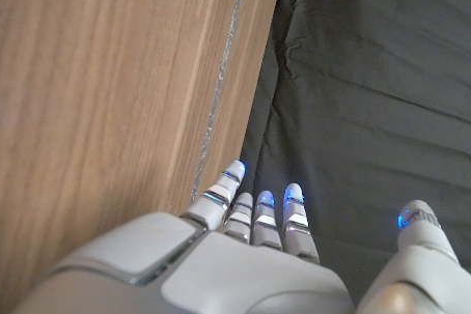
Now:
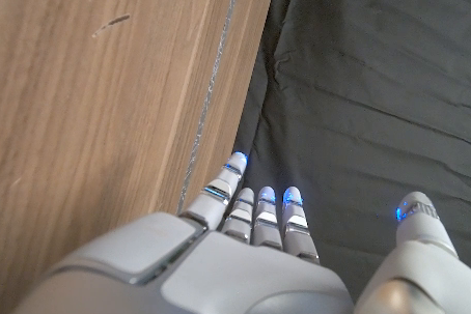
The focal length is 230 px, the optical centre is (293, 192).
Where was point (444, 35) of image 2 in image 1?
[469, 14]
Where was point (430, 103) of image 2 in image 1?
[453, 89]
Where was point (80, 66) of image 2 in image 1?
[63, 36]
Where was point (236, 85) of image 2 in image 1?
[246, 73]
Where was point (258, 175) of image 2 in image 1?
[270, 169]
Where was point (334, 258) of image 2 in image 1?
[347, 255]
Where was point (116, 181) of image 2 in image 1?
[118, 183]
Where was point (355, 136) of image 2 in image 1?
[372, 127]
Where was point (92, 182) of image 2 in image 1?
[88, 186]
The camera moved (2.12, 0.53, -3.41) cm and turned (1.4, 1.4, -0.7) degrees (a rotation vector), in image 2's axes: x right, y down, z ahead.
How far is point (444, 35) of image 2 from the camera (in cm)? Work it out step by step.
Match in image 1: (469, 14)
Lens distortion: small, but non-square pixels can throw off triangulation
Estimated depth: about 68.7 cm
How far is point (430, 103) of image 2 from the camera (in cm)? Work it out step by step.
Match in image 1: (453, 89)
Lens distortion: small, but non-square pixels can throw off triangulation
Estimated depth: about 67.9 cm
